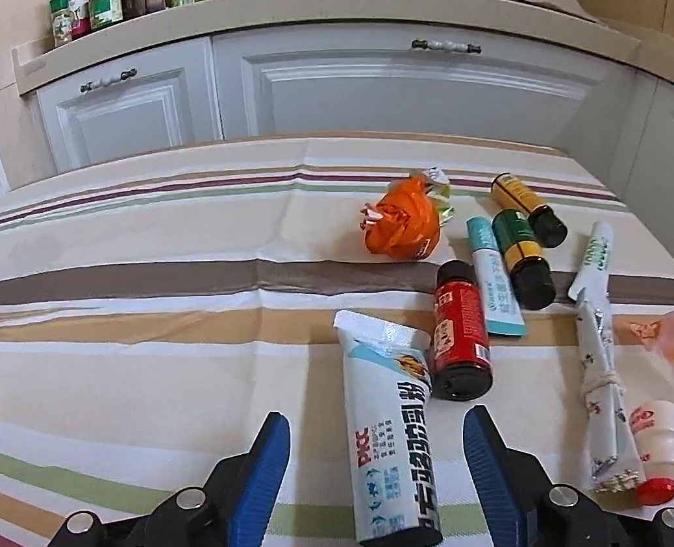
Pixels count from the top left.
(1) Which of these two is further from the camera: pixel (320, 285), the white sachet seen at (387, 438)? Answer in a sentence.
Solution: Depth comparison of pixel (320, 285) and the white sachet seen at (387, 438): the farther is pixel (320, 285).
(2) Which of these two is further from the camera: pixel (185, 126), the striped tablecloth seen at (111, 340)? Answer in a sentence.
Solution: Depth comparison of pixel (185, 126) and the striped tablecloth seen at (111, 340): the farther is pixel (185, 126).
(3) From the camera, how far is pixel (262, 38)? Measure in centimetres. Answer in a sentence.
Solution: From the lens, pixel (262, 38) is about 58.3 centimetres away.
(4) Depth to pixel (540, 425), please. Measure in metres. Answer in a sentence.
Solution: The z-distance from the camera to pixel (540, 425) is 0.139 metres.
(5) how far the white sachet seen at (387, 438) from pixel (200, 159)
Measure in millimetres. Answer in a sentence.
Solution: The 3D distance between the white sachet seen at (387, 438) and pixel (200, 159) comes to 353 millimetres.
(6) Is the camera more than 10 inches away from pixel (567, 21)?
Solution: yes
